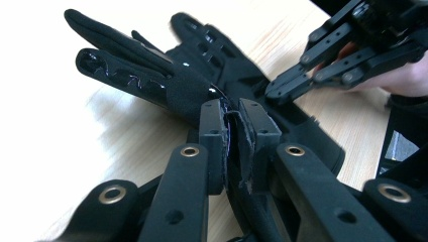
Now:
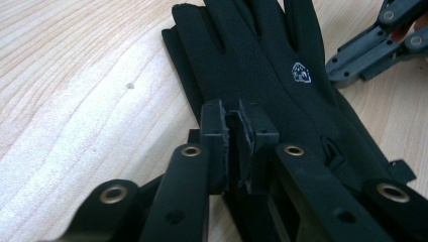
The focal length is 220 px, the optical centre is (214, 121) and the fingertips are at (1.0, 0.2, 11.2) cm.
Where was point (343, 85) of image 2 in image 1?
[277, 101]
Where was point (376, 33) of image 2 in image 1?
[297, 69]
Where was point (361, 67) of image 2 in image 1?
[288, 89]
